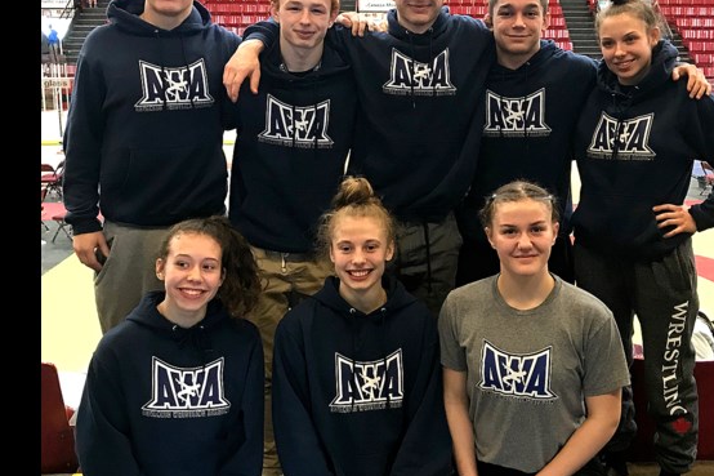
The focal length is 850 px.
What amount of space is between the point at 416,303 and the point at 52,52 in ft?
38.8

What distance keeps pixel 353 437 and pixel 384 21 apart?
1532 millimetres

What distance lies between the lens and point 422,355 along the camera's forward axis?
2393 millimetres

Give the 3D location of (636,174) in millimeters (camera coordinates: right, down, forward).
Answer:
(895, -203, 2693)

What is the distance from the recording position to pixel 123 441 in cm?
227

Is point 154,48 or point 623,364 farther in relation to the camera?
point 154,48

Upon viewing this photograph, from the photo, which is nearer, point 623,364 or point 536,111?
point 623,364

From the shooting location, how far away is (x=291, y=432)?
2.32 meters

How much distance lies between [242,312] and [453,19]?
4.09ft

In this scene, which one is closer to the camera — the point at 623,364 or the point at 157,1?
the point at 623,364

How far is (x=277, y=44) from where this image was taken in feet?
9.46

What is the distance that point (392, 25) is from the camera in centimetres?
288

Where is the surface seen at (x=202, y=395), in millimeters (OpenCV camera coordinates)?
(-423, 433, 2351)

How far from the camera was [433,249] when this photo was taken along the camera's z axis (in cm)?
284

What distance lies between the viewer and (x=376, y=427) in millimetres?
2364

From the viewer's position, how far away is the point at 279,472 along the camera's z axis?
3047 mm

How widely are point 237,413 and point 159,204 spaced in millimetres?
772

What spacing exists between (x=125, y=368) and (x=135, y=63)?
3.30 feet

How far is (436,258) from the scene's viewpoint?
2846 mm

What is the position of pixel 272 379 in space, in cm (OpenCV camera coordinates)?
(-23, 39, 233)

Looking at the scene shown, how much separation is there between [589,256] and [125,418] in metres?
1.54
